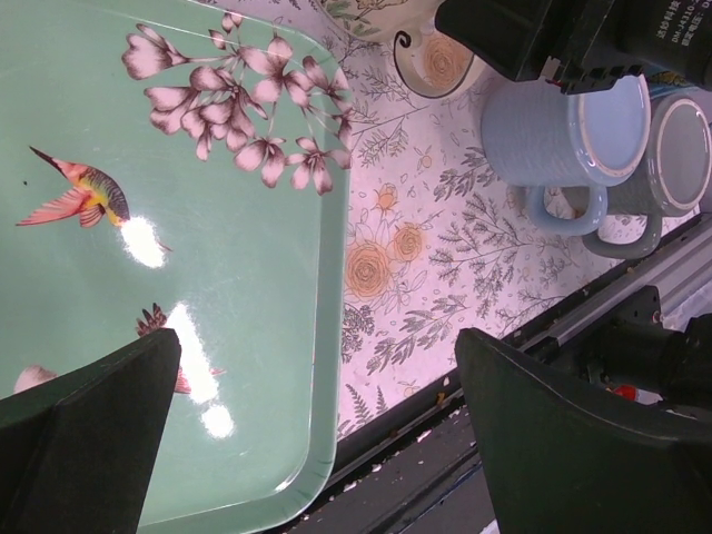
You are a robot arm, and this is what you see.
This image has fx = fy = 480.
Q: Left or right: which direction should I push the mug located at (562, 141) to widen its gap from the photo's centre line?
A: right
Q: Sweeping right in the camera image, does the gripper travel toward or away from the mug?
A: toward
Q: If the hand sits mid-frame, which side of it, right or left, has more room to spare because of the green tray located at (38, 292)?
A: right
